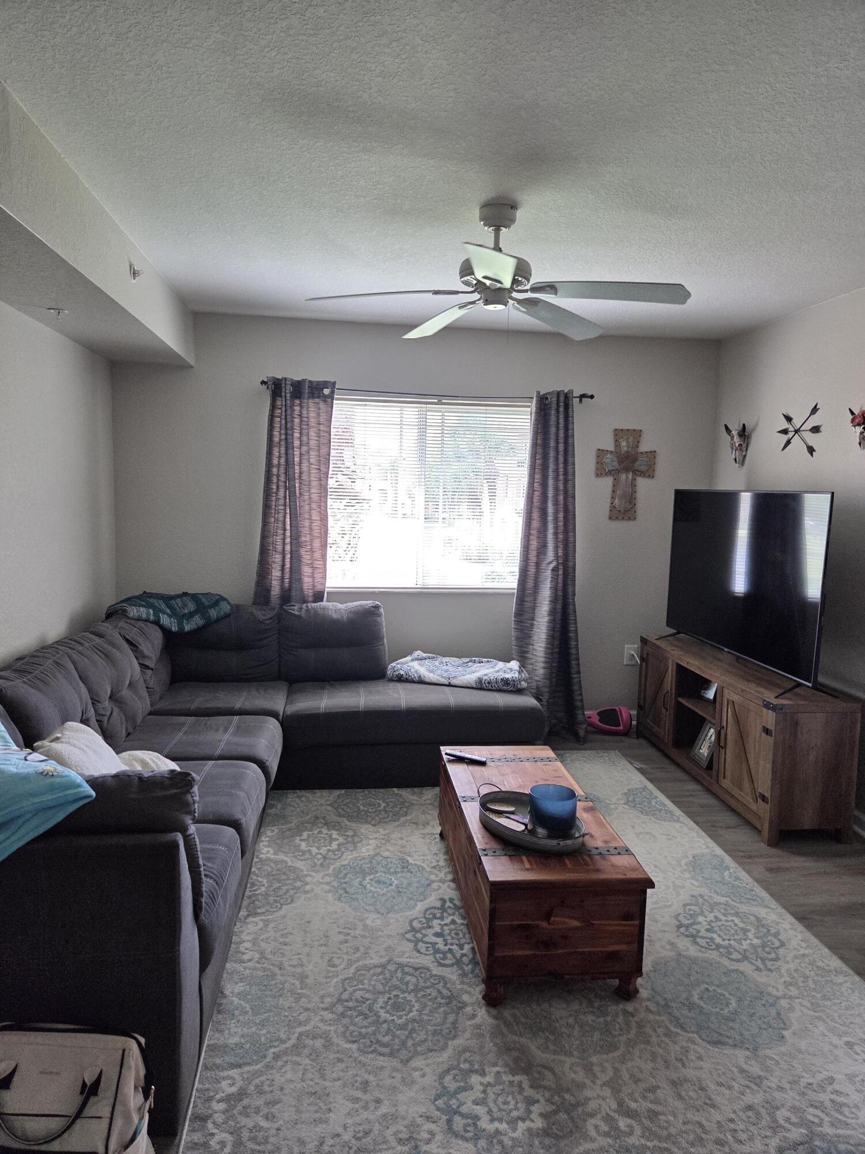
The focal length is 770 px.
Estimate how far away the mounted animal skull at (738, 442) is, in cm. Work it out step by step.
Endpoints: (728, 425), (740, 467)
True size ≈ 25.6 cm
Size in the image = √((740 - 728)² + (467 - 425)²) = 44 px
Distance from the camera = focal length × true size / size in the image = 770 × 25.6 / 44 = 448.0 cm
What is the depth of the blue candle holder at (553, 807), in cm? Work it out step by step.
Endpoints: (554, 783), (554, 836)
True size ≈ 17.7 cm
Size in the image = 836 - 783 = 53 px
Distance from the camera = focal length × true size / size in the image = 770 × 17.7 / 53 = 257.2 cm
